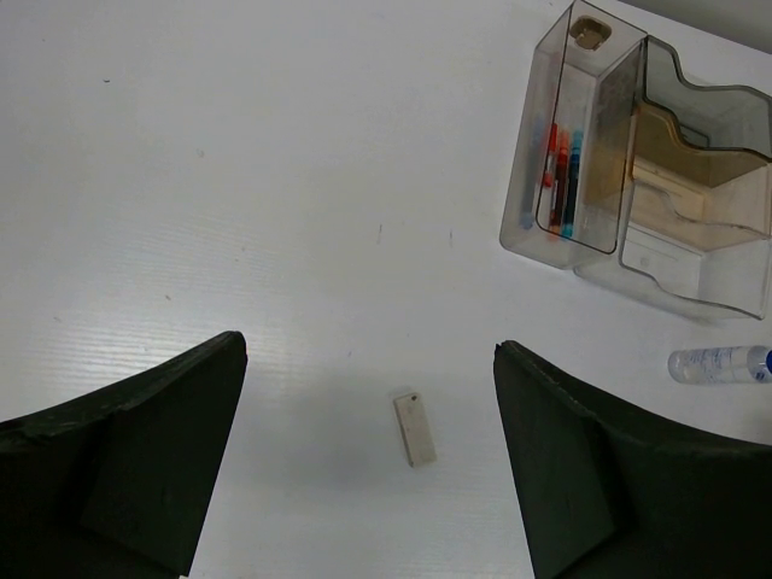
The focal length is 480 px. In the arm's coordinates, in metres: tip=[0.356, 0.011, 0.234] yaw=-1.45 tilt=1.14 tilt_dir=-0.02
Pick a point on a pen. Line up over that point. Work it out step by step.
Pen: pixel (577, 138)
Where the gripper would land: (295, 381)
Error right in the image ≈ 0.260 m
Error up in the image ≈ 0.242 m
Image right, in the arm's axes = (cos(yaw), sin(yaw)) = (cos(-1.45), sin(-1.45)) = (0.121, -0.993)
Image up, in the arm's axes = (-sin(yaw), cos(yaw)) = (0.993, 0.121)
Move = error right × image right + error up × image up = 0.260 × (0.121, -0.993) + 0.242 × (0.993, 0.121) = (0.272, -0.229) m
New position = tip + move = (0.356, 0.011) + (0.272, -0.229) = (0.628, -0.218) m
Length of the move = √(0.272² + (-0.229)²) = 0.356 m
Lined up before the move (within 0.02 m)? 0.356 ≥ 0.02, so no
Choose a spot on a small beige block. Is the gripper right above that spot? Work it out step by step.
Small beige block: pixel (411, 415)
Where the gripper would land: (295, 381)
Error right in the image ≈ 0.090 m
Error up in the image ≈ -0.024 m
Image right, in the arm's axes = (cos(yaw), sin(yaw)) = (cos(-1.45), sin(-1.45)) = (0.121, -0.993)
Image up, in the arm's axes = (-sin(yaw), cos(yaw)) = (0.993, 0.121)
Move = error right × image right + error up × image up = 0.090 × (0.121, -0.993) + (-0.024) × (0.993, 0.121) = (-0.013, -0.092) m
New position = tip + move = (0.356, 0.011) + (-0.013, -0.092) = (0.343, -0.081) m
Length of the move = √((-0.013)² + (-0.092)²) = 0.093 m
Lined up (within 0.02 m)? 0.093 ≥ 0.02, so no
